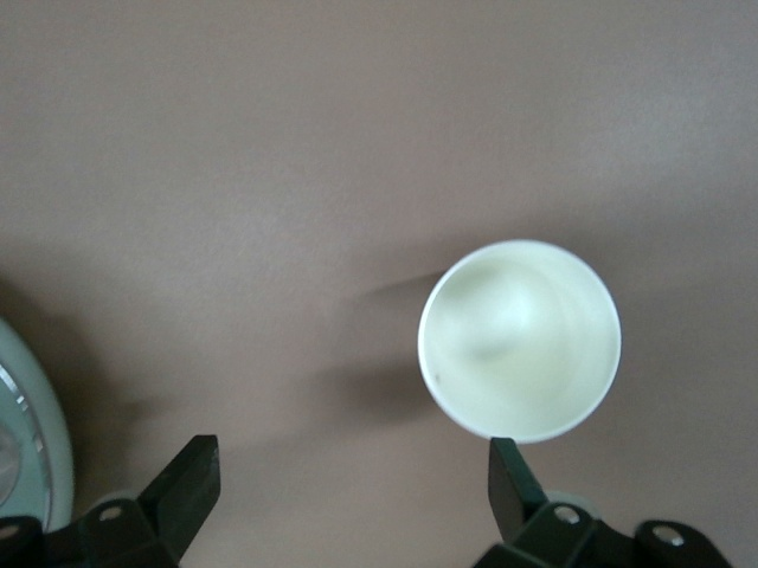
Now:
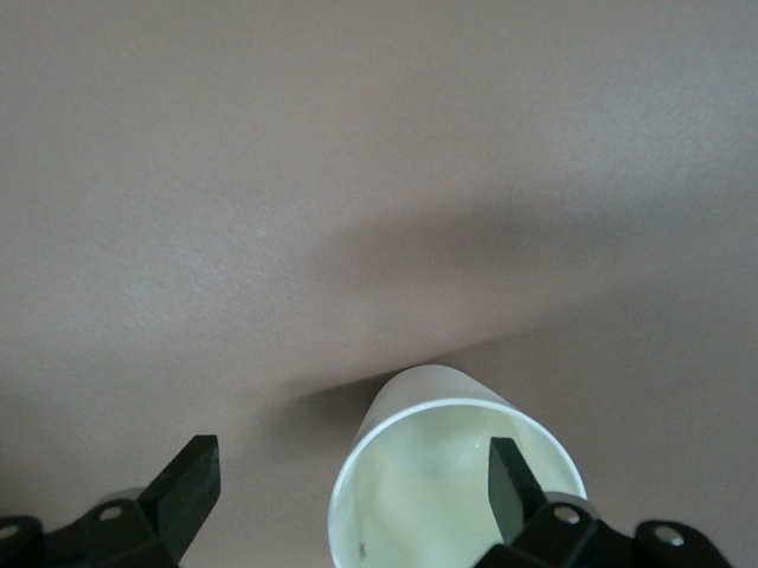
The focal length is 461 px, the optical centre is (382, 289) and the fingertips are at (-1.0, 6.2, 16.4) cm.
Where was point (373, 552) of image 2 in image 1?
[446, 378]
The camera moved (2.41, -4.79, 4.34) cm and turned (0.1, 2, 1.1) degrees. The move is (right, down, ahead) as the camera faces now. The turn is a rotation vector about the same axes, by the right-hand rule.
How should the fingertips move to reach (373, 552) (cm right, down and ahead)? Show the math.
In image 1: (446, 378)
Lens distortion: small
Without the rotation = (446, 378) rotated by (-0.1, -2, -1.1) degrees = (431, 377)
Disparity in y = 377 − 552 = -175 px
Pixels from centre = 377 − 289 = 88 px
Depth = (focal length × move down − pixels from centre × move ahead) ÷ disparity = (461 × (-4.79) − 88 × 4.34) ÷ (-175) = (-2208.19 − 381.92) ÷ (-175) = -2590.11 ÷ (-175) = 14.8 cm
Right of the camera = (x − centre x) × depth ÷ focal length = (373 − 382) × 14.8 ÷ 461 = -0.3 cm
Down from the camera = (y − centre y) × depth ÷ focal length = (552 − 289) × 14.8 ÷ 461 = 8.4 cm
Offset = (right, down, depth) − fingertips = (-0.3, 8.4, 14.8) − (-1.0, 6.2, 16.4) = (0.7, 2.2, -1.6) cm
Would the fingertips close on that exact spot? no
